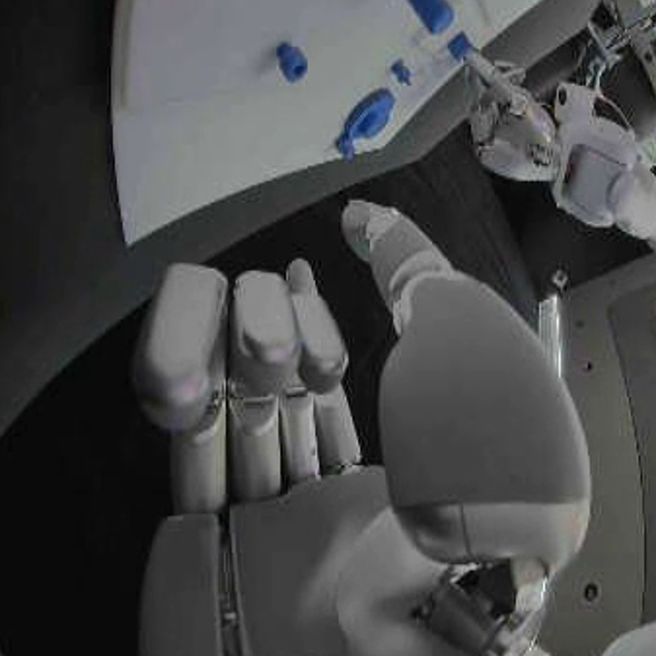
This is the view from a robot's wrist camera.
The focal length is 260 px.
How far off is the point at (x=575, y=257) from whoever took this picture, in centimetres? 183.2 cm
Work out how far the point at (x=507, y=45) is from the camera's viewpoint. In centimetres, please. 25.5 cm
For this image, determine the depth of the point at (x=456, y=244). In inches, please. 55.1 in
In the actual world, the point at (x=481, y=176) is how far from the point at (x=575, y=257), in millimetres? 1205 mm
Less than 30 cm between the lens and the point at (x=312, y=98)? yes
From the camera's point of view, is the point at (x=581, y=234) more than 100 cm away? yes
